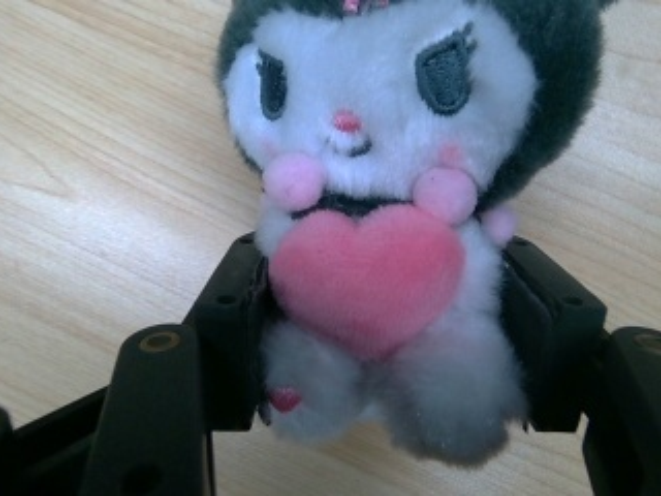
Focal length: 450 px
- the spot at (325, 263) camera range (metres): 0.073
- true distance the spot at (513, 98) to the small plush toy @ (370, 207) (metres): 0.029
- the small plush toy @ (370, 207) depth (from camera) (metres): 0.078
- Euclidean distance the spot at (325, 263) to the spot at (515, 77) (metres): 0.042
